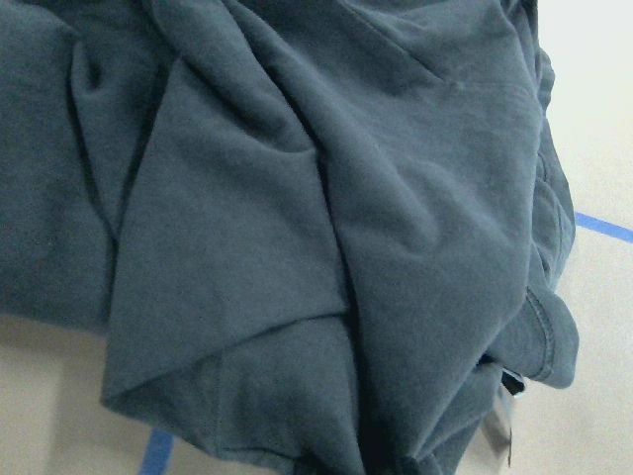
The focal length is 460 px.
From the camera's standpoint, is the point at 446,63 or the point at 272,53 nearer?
the point at 272,53

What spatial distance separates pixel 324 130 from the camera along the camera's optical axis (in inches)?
7.02

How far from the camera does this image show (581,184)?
32.5 centimetres

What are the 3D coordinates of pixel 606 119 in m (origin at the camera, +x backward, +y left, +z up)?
(-0.364, -0.231, 0.093)

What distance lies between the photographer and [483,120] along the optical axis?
22.0 cm

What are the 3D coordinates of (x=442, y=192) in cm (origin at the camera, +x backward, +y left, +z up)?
(-18.4, -5.0, 1.8)

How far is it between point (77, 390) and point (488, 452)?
0.193 m

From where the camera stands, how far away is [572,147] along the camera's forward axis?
1.105 feet

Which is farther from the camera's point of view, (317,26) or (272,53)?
(317,26)

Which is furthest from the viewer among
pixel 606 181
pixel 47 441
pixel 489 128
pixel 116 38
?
pixel 606 181

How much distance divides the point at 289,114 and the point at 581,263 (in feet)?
0.747

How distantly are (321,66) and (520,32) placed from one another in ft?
0.400

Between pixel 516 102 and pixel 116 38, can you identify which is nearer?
pixel 116 38

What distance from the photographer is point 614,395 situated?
10.61 inches

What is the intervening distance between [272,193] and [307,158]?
0.064 ft

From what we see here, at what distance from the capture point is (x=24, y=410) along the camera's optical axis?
6.59 inches

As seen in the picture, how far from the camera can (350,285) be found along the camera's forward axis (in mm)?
168

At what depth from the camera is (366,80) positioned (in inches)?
8.91

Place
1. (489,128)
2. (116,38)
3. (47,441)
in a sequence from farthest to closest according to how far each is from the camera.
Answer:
(489,128) > (116,38) > (47,441)

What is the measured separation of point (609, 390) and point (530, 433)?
6.7 centimetres

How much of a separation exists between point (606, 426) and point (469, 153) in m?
0.182

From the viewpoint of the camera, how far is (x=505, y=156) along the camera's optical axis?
206mm

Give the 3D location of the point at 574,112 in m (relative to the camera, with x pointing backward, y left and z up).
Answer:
(-0.353, -0.198, 0.096)
